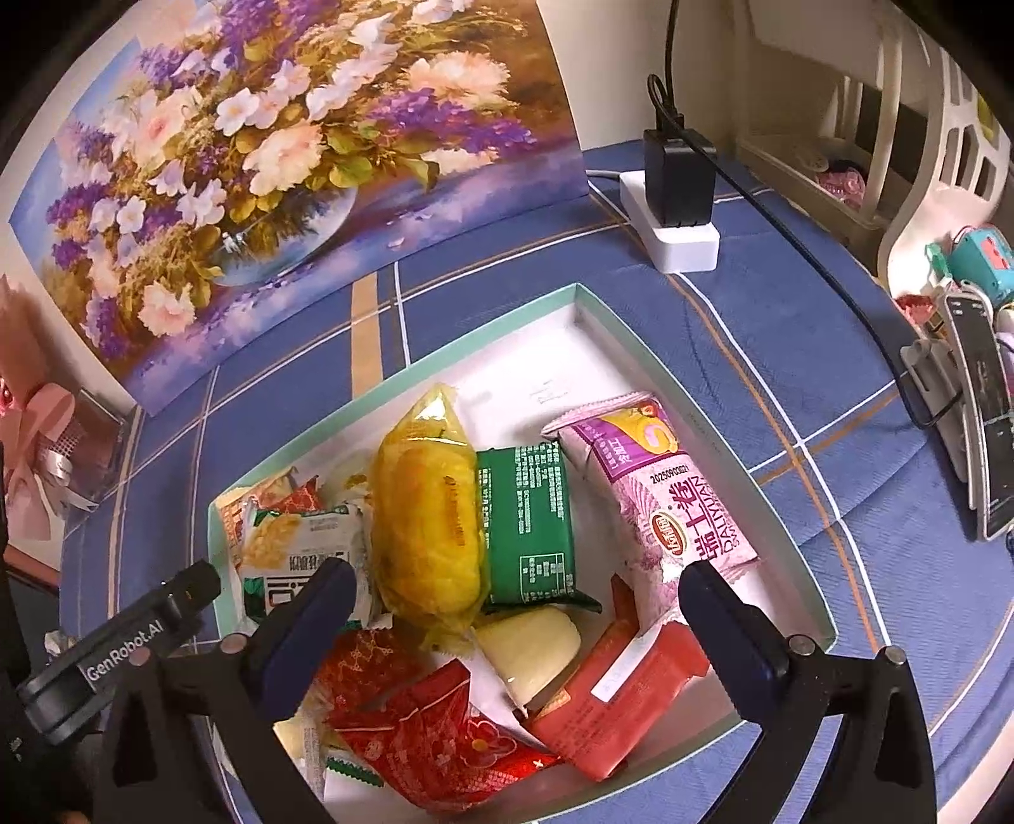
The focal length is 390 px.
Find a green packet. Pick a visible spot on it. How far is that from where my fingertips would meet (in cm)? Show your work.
Where the fingertips would meet: at (516, 553), depth: about 12.9 cm
Green packet: at (523, 482), depth: about 16.9 cm
Forward = object depth - fingertip depth = 16.9 - 12.9 = 4.0 cm
Right of the fingertips: about 0.3 cm
Down from the fingertips: about -2.1 cm
Total distance = sqrt(forward^2 + right^2 + down^2) = sqrt(4.0^2 + 0.3^2 + (-2.1)^2) = 4.5 cm
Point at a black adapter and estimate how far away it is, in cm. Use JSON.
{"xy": [677, 175], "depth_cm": 18.3}
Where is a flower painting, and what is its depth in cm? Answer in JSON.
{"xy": [206, 247], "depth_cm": 24.4}
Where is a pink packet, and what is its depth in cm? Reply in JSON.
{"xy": [681, 525], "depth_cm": 13.4}
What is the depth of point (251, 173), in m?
0.213
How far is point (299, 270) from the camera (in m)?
0.299
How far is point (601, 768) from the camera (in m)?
0.111
